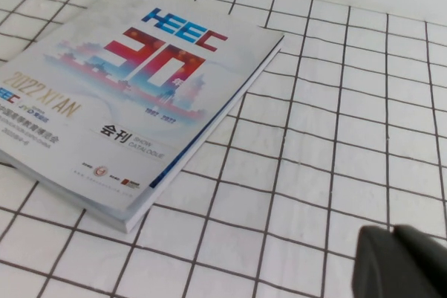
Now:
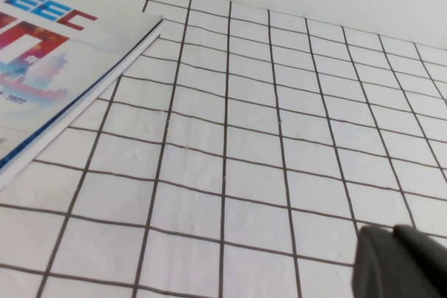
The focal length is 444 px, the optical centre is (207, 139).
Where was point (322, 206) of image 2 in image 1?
[419, 225]
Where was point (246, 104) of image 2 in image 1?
[356, 120]
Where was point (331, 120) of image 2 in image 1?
[440, 138]
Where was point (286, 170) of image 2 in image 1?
[389, 188]
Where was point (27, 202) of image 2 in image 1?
[178, 205]
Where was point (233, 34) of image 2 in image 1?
[349, 44]
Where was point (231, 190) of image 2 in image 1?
[336, 204]
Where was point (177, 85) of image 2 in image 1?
[294, 101]
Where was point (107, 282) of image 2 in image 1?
[236, 274]
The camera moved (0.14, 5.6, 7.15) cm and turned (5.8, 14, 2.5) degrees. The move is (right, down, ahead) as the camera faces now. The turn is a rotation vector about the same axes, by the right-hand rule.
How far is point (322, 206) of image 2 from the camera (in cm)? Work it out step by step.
In image 1: (419, 225)
Lens distortion: small
Without the rotation = (419, 225) rotated by (-5.8, -14, -2.5) degrees = (305, 257)
Shift in y = 257 - 206 = 51 px
Pixels from centre = 257 - 139 = 118 px
Depth = (focal length * move down - pixels from centre * move ahead) / shift = (444 * 5.6 - 118 * 7.15) / 51 = (2486.4 - 843.7) / 51 = 1642.7 / 51 = 32.2 cm
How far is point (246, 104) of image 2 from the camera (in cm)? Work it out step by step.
In image 1: (356, 120)
Lens distortion: small
Without the rotation = (356, 120) rotated by (-5.8, -14, -2.5) degrees = (242, 161)
Shift in y = 161 - 104 = 57 px
Pixels from centre = 161 - 139 = 22 px
Depth = (focal length * move down - pixels from centre * move ahead) / shift = (444 * 5.6 - 22 * 7.15) / 57 = (2486.4 - 157.3) / 57 = 2329.1 / 57 = 40.9 cm
